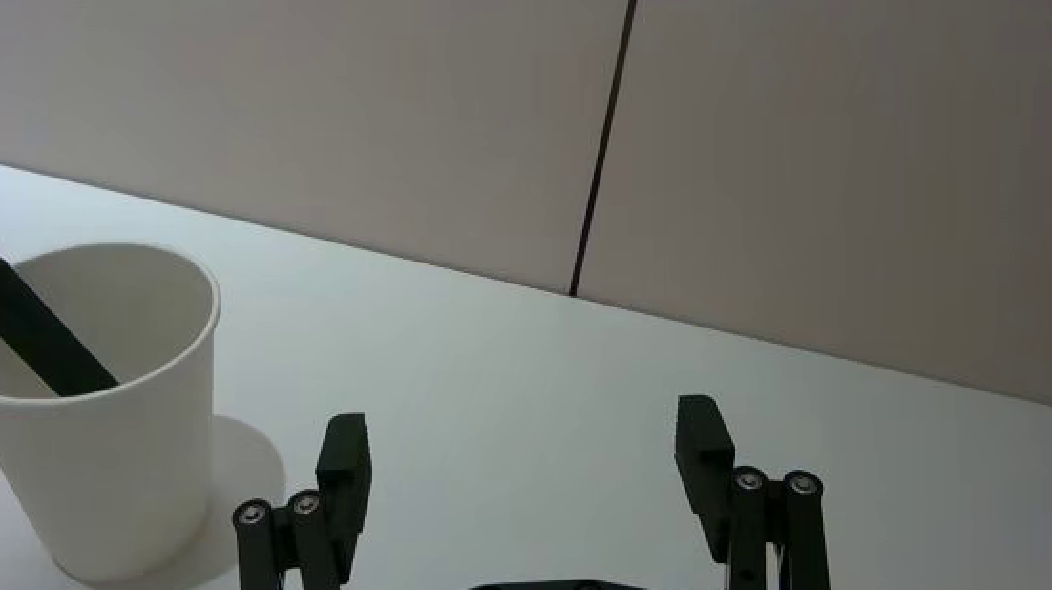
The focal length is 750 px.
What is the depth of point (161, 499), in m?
0.29
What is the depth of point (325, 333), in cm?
44.6
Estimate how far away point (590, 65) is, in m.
0.42
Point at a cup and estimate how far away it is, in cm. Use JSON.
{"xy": [104, 468], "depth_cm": 25.6}
